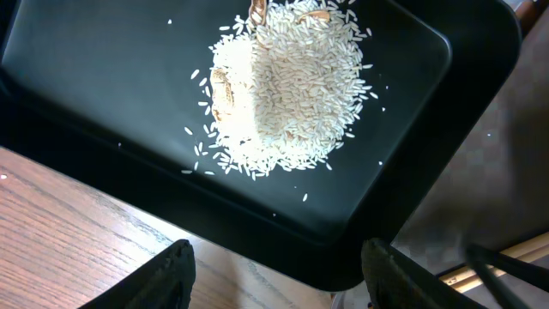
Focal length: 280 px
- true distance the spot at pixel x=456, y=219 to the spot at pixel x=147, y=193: 8.6 inches
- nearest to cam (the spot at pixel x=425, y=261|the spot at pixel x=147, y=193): The spot at pixel x=147, y=193
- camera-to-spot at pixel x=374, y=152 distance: 7.6 inches
